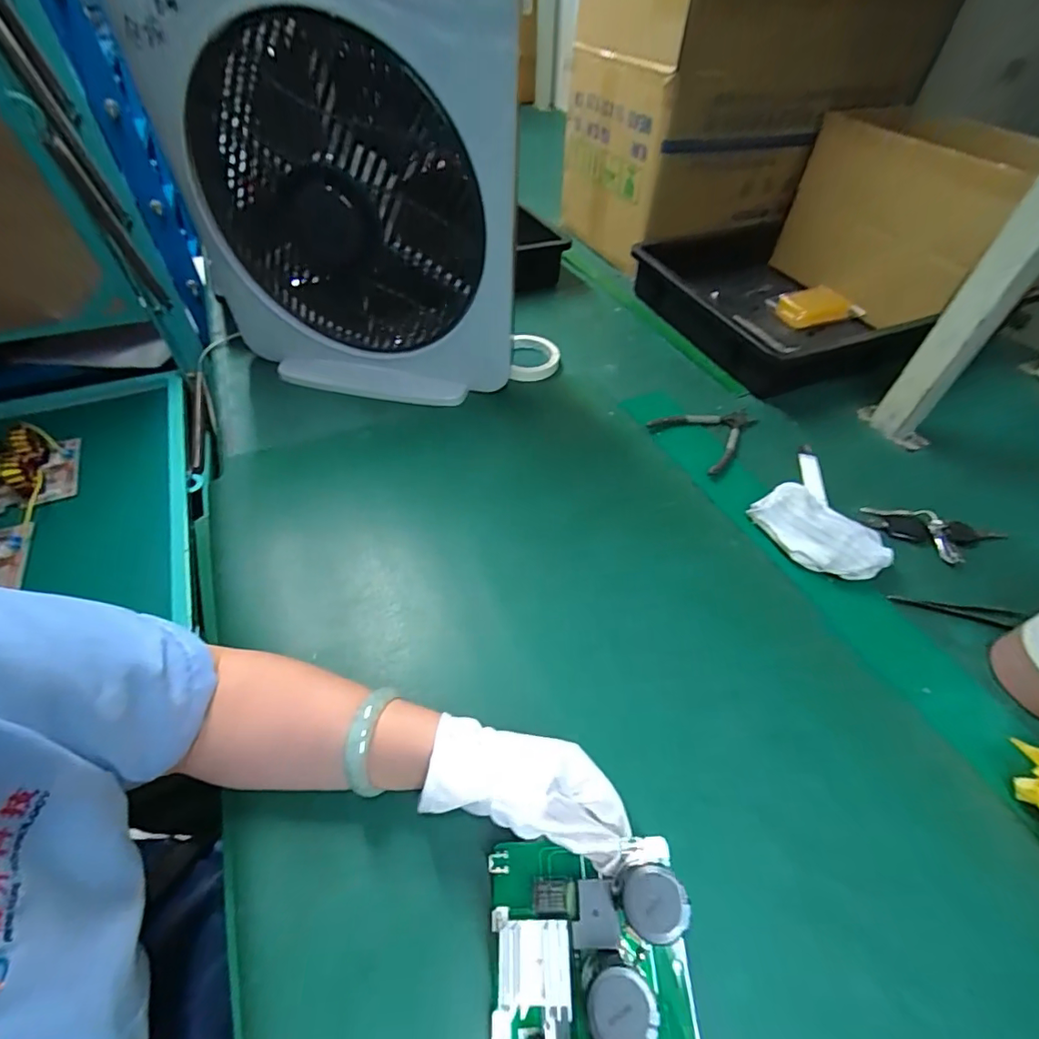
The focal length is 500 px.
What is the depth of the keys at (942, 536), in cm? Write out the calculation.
Edge pixels: (859, 510), (1006, 537)
True size ≈ 16.0 cm
Size in pixels = √((1006 - 859)² + (537 - 510)²) = 149 px
Depth = focal length × true size / size in pixels = 500 × 16.0 / 149 = 53.7 cm
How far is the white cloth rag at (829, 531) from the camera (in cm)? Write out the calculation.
Edge pixels: (759, 499), (878, 573)
True size ≈ 14.6 cm
Size in pixels = √((878 - 759)² + (573 - 499)²) = 140 px
Depth = focal length × true size / size in pixels = 500 × 14.6 / 140 = 52.1 cm
